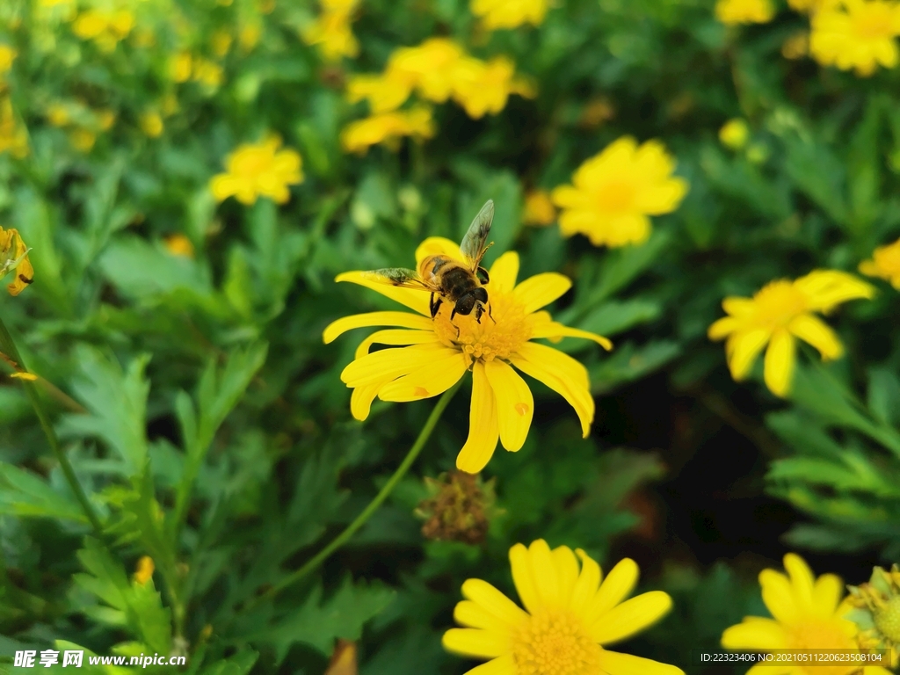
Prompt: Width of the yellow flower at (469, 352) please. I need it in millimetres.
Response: 45 millimetres

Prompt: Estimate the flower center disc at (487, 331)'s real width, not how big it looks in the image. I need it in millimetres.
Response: 15 millimetres

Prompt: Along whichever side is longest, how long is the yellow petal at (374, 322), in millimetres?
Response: 17 millimetres

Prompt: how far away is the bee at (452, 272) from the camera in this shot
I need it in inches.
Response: 5.5 inches

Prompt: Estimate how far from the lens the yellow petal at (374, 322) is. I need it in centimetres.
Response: 14.0 centimetres

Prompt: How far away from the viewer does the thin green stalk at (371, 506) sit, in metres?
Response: 0.138 metres

